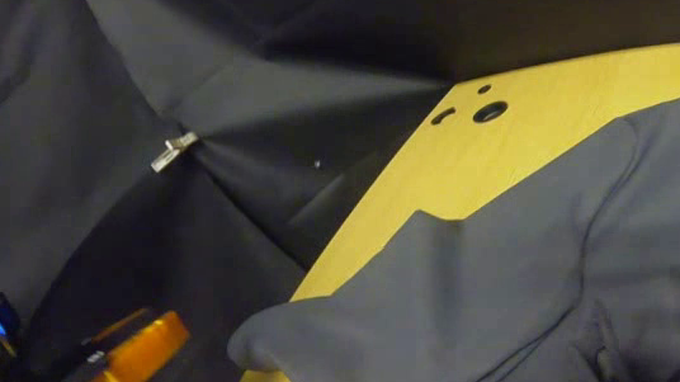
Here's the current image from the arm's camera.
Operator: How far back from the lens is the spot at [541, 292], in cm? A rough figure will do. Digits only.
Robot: 25
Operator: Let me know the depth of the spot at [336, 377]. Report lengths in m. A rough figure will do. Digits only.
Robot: 0.31
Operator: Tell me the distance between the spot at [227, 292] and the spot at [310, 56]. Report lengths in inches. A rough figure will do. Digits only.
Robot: 22
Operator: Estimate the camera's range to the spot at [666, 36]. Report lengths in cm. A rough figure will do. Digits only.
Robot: 37
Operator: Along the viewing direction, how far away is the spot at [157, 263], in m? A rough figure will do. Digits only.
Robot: 0.84
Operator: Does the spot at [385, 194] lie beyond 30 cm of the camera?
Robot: yes
